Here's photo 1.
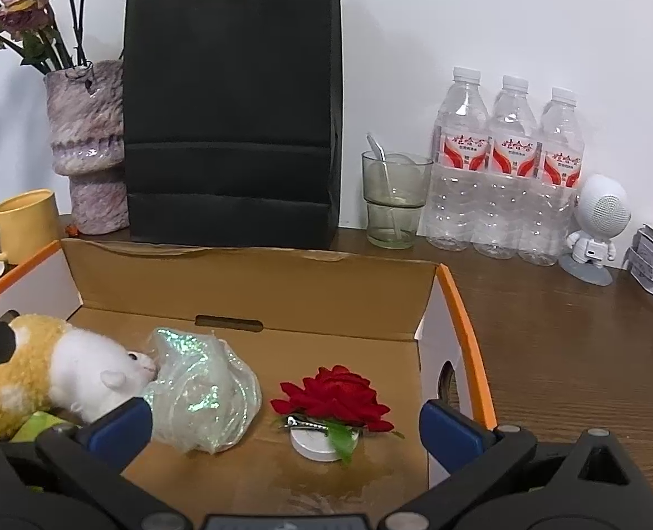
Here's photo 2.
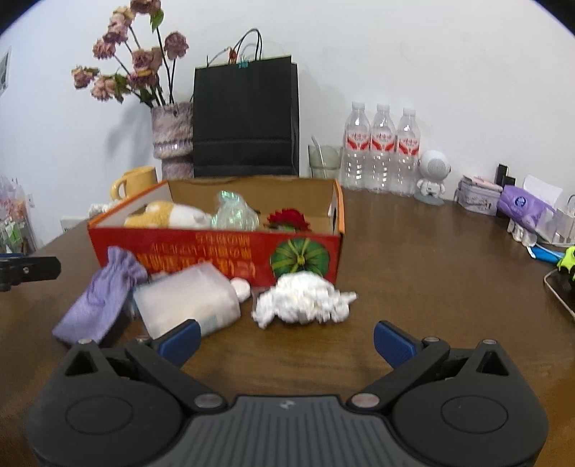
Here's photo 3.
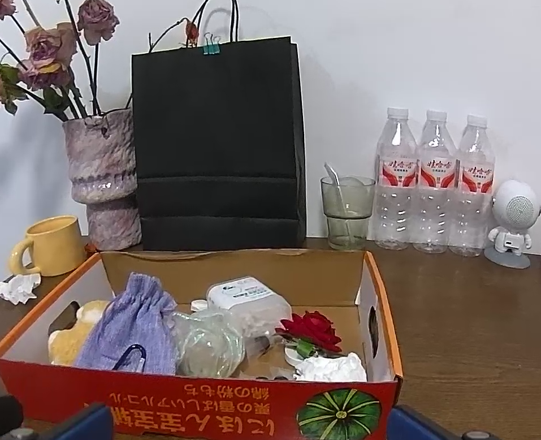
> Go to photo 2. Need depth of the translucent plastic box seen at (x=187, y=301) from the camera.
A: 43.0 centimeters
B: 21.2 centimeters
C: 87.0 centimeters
B: 21.2 centimeters
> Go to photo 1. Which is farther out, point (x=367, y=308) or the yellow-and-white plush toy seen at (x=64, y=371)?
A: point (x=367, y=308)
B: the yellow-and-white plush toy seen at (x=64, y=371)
A: point (x=367, y=308)
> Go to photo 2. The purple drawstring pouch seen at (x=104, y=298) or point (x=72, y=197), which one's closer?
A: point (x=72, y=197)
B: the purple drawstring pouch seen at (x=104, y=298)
B: the purple drawstring pouch seen at (x=104, y=298)
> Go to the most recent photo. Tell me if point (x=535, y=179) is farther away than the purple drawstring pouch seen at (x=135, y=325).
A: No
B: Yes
B: Yes
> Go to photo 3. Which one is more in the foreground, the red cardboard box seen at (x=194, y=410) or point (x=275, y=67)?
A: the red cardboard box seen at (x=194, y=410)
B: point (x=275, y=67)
A: the red cardboard box seen at (x=194, y=410)
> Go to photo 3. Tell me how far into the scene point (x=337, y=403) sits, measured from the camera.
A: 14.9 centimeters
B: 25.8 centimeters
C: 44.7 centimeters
B: 25.8 centimeters
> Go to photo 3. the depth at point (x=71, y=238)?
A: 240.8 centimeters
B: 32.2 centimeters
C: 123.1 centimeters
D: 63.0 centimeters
D: 63.0 centimeters
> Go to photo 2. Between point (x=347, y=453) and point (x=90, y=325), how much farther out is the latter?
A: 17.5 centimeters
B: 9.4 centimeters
A: 17.5 centimeters
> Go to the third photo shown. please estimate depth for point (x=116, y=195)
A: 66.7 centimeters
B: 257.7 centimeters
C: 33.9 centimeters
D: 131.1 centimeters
A: 66.7 centimeters
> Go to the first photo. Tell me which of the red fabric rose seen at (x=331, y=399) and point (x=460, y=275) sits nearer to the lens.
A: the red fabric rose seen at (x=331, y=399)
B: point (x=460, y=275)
A: the red fabric rose seen at (x=331, y=399)
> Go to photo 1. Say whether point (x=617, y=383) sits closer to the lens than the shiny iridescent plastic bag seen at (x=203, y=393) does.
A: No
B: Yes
A: No
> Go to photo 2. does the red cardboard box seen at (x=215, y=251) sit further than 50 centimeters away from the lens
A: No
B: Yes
A: No
